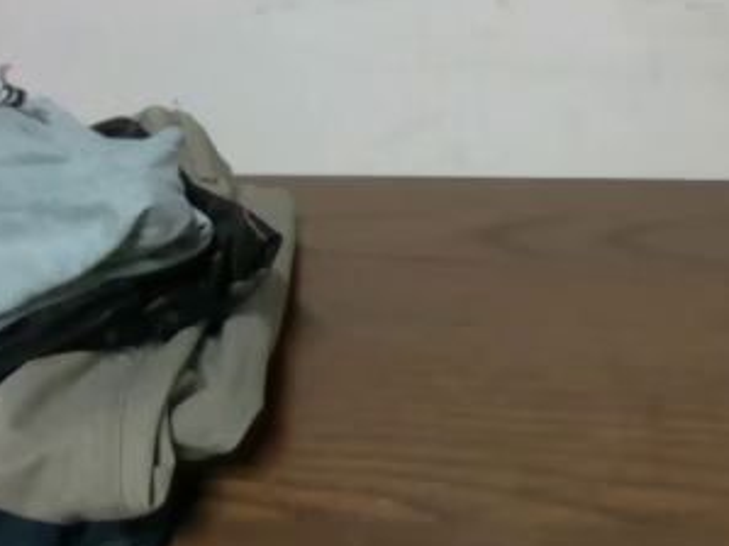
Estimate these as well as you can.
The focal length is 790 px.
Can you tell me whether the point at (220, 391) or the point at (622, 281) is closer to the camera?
point at (220, 391)

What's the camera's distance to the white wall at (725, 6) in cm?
51.3

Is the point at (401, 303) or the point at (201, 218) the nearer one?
point at (201, 218)

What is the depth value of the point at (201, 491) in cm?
35.1

